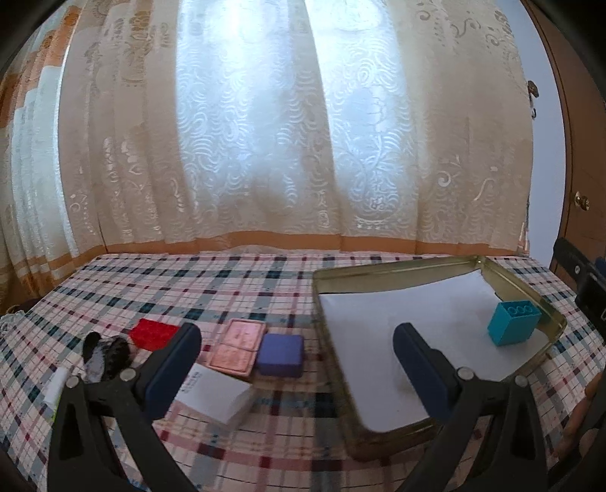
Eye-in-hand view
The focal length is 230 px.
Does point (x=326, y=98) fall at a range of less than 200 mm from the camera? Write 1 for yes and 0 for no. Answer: 0
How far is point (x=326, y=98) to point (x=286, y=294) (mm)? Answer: about 315 mm
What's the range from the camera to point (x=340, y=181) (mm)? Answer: about 375 mm
